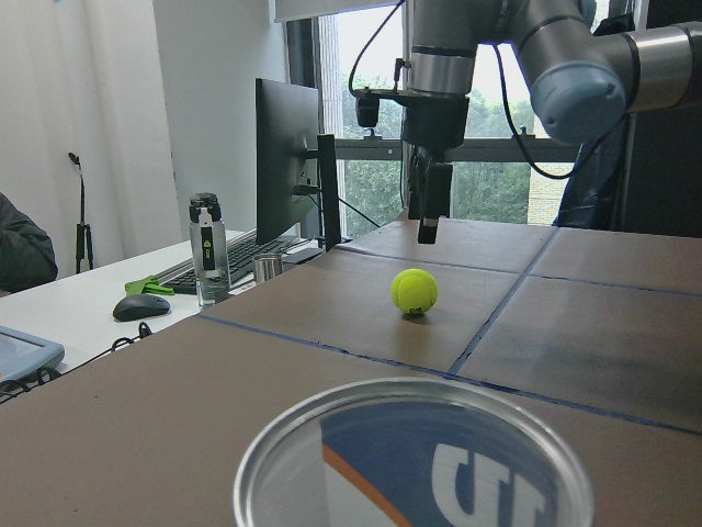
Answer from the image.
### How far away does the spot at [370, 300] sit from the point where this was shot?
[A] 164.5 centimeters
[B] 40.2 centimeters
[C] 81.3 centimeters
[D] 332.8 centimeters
[C] 81.3 centimeters

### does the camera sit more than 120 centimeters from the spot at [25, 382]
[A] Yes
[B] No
[B] No

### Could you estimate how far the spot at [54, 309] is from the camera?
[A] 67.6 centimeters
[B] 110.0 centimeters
[B] 110.0 centimeters

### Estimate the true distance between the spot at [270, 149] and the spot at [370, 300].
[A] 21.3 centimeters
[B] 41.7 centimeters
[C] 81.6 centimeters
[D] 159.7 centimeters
[B] 41.7 centimeters

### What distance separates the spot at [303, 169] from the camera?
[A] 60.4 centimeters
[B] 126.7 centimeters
[B] 126.7 centimeters

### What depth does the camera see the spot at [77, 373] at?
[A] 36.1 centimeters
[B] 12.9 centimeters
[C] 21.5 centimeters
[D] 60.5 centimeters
[D] 60.5 centimeters

